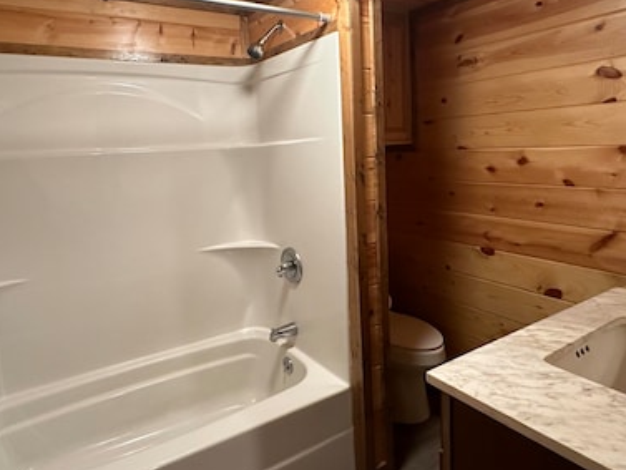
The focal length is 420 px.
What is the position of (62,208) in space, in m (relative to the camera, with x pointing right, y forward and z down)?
(-1.13, 1.83, -0.13)

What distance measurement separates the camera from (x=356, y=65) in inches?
60.3

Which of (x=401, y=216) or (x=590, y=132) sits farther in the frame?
(x=401, y=216)

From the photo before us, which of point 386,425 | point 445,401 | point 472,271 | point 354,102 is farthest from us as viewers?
point 472,271

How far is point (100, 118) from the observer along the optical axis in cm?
187

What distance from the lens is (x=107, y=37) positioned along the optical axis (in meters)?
1.82

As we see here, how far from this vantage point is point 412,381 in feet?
7.24

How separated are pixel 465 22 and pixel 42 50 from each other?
2019 mm

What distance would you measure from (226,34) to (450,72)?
1.21 m

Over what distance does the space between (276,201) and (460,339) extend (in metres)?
1.28

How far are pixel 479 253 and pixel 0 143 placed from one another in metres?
2.30

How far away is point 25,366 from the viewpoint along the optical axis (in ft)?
5.95

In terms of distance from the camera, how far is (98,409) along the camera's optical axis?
192cm

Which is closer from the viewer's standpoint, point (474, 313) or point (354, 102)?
point (354, 102)

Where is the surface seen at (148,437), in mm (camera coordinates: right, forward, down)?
(-754, 1983, 900)

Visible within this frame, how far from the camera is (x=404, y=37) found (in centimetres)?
236

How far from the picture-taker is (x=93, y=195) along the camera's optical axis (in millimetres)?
1896

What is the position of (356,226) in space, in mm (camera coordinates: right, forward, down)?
(158, 1656, -43)

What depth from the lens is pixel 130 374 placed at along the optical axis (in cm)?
203

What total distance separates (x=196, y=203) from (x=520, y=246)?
1.61m

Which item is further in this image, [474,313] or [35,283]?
[474,313]

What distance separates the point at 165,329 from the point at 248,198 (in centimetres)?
80

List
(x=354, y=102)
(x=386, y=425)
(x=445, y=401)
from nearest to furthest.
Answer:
(x=445, y=401) < (x=354, y=102) < (x=386, y=425)
